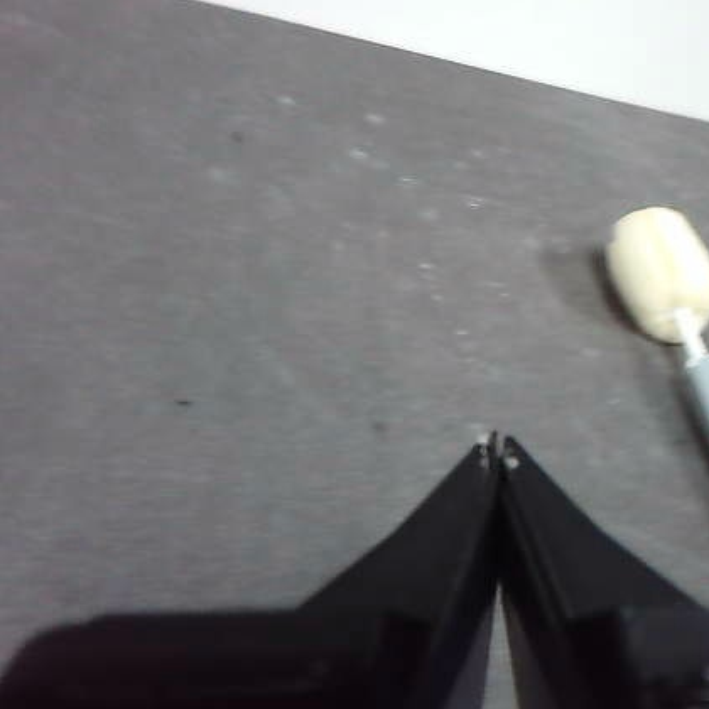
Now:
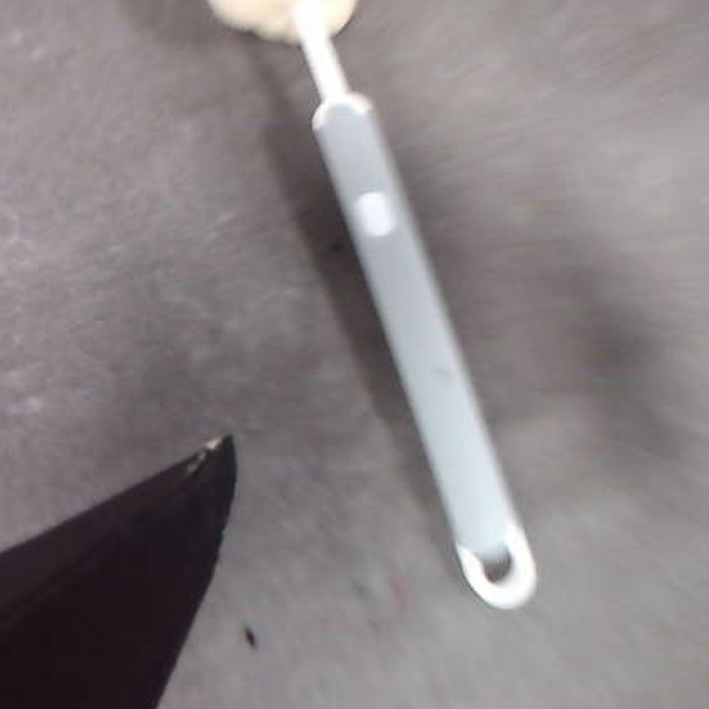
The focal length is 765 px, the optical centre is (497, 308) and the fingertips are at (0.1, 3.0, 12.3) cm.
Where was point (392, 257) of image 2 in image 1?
out of view
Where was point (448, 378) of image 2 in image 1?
out of view
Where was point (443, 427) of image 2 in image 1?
out of view
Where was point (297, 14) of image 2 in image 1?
[678, 315]
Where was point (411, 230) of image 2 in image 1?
out of view
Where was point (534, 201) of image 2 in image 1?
out of view
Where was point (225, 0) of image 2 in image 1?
[646, 290]
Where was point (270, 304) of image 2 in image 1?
[641, 453]
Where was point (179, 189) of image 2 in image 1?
[584, 378]
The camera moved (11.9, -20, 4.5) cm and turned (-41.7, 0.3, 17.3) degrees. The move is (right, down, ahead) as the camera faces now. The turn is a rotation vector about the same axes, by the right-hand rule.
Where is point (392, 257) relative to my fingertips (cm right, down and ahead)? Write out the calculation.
Same point in image 1: out of view, so can't triangulate
Estimated depth: about 24.4 cm
Right of the camera = (x - centre x) * depth / focal length = (392 - 497) * 24.4 / 765 = -3.3 cm
Down from the camera = (y - centre y) * depth / focal length = (257 - 308) * 24.4 / 765 = -1.6 cm
Offset = (right, down, depth) - fingertips = (-3.3, -1.6, 24.4) - (0.1, 3.0, 12.3) = (-3.4, -4.6, 12.1) cm
Between the fingers? no
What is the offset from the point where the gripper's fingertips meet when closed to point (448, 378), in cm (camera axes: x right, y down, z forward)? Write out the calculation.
Same point in image 1: out of view, so can't triangulate
Estimated depth: about 23.9 cm
Right of the camera = (x - centre x) * depth / focal length = (448 - 497) * 23.9 / 765 = -1.5 cm
Down from the camera = (y - centre y) * depth / focal length = (378 - 308) * 23.9 / 765 = 2.2 cm
Offset = (right, down, depth) - fingertips = (-1.5, 2.2, 23.9) - (0.1, 3.0, 12.3) = (-1.6, -0.8, 11.6) cm
Between the fingers? no
